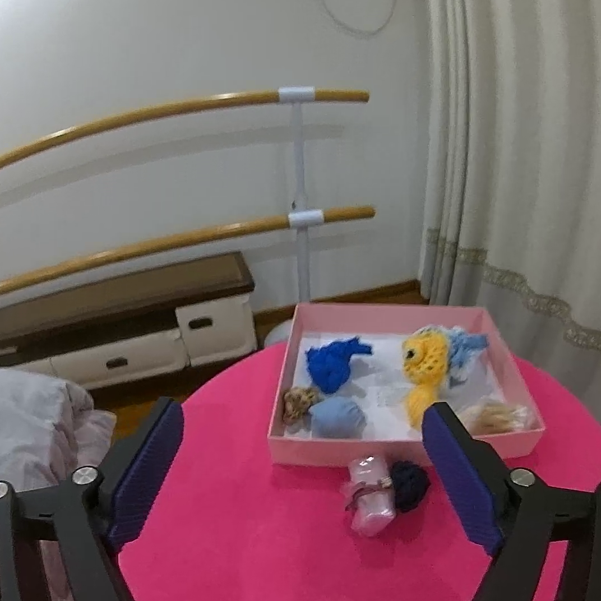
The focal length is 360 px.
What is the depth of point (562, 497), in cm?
6.1
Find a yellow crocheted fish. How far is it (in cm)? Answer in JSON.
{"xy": [426, 350], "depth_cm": 38.0}
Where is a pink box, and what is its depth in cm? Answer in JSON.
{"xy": [354, 319], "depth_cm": 49.3}
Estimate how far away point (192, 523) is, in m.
0.294
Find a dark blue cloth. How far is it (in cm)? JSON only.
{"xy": [326, 363], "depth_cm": 41.1}
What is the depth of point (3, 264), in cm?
112.9
